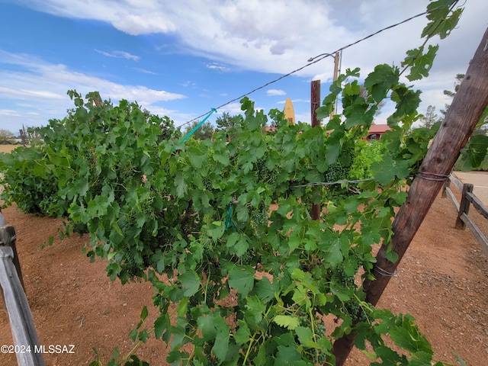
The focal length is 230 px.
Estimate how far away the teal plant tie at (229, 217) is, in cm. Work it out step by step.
Opposite edges: (230, 203), (233, 231)
Physical size ≈ 17.5 cm
Apparent size = √((233 − 230)² + (231 − 203)²) = 28 px
Distance = focal length × physical size / apparent size = 230 × 17.5 / 28 = 143.8 cm
